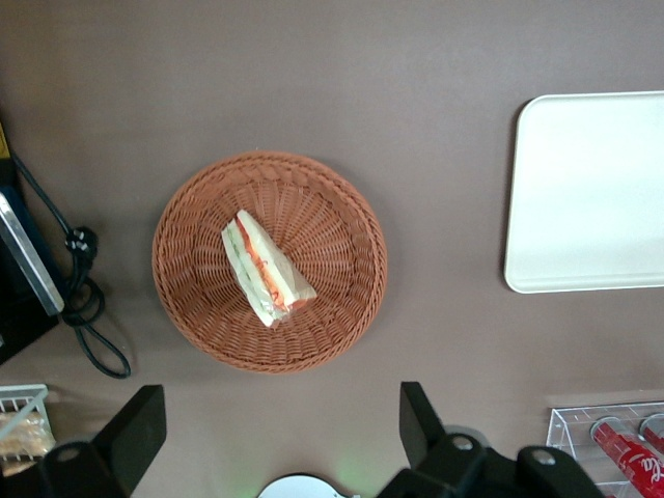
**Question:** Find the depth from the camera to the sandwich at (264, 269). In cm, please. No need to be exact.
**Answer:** 46cm.

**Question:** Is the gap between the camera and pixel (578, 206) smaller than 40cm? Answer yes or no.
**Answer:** no

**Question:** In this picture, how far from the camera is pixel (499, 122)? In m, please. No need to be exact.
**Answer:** The depth is 0.51m.

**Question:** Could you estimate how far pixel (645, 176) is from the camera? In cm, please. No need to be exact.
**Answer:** The camera is 54cm from pixel (645, 176).

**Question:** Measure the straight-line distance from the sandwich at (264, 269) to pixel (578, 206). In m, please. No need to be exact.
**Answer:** approx 0.43m

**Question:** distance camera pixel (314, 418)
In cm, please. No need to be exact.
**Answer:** It's about 63cm away.

